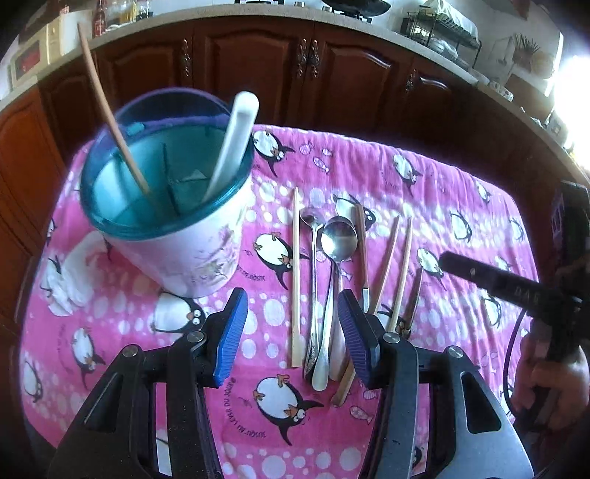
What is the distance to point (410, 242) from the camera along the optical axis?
25.7 cm

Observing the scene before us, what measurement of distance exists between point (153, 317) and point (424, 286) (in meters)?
0.28

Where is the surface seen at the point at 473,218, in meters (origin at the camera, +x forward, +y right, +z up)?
(0.292, 0.307, 0.038)

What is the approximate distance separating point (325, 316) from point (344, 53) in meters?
0.83

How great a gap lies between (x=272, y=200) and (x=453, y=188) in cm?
28.6

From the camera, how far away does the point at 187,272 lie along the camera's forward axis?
137mm

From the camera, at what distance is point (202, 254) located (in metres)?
0.13

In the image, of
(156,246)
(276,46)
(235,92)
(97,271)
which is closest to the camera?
(156,246)

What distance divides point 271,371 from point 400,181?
0.28 meters

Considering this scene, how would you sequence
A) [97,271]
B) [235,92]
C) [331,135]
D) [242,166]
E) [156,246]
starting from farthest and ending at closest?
[235,92] → [331,135] → [97,271] → [242,166] → [156,246]

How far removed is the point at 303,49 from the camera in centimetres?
55.9

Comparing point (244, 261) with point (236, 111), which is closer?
point (236, 111)

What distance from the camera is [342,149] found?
10.76 inches

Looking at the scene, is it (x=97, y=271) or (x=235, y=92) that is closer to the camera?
(x=97, y=271)

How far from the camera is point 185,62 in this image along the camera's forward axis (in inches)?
20.68

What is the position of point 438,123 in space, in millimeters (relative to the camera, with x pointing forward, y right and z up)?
(802, 690, 551)

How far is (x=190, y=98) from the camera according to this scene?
0.452 feet

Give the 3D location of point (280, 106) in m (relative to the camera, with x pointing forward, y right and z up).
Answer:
(0.739, -0.042, 0.500)

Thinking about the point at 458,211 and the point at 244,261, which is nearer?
the point at 244,261

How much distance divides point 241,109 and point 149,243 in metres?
0.08

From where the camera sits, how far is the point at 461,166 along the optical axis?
2.666 ft

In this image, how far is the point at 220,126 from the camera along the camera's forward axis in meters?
0.15

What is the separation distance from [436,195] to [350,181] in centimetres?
14.3
